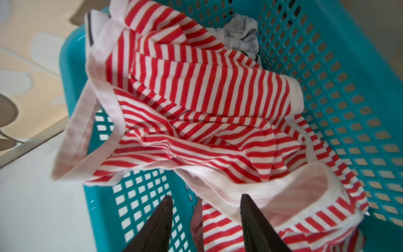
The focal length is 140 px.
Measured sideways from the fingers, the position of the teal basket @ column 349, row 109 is 0.129 metres right.
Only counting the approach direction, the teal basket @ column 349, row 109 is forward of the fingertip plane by 0.054 metres.
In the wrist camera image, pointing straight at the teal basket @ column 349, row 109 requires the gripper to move up.
